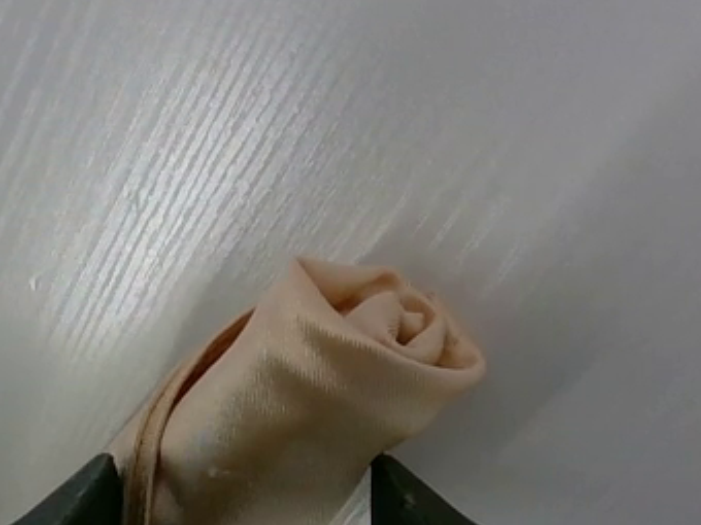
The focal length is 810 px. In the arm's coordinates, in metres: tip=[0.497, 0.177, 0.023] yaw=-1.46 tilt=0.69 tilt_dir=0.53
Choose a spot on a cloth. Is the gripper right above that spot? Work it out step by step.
Cloth: at (262, 431)
Spot straight below the gripper: (241, 462)
Error right in the picture ≈ 0.007 m
Error up in the picture ≈ 0.011 m
Picture right, in the arm's axes = (cos(yaw), sin(yaw)) = (cos(-1.46), sin(-1.46)) = (0.111, -0.994)
Picture up, in the arm's axes = (-sin(yaw), cos(yaw)) = (0.994, 0.111)
Move = error right × picture right + error up × picture up = 0.007 × (0.111, -0.994) + 0.011 × (0.994, 0.111) = (0.012, -0.006) m
Target = tip + move = (0.497, 0.177) + (0.012, -0.006) = (0.509, 0.171) m
Distance to move = √(0.012² + (-0.006)²) = 0.013 m
Lined up (within 0.02 m)? 0.013 < 0.02, so yes
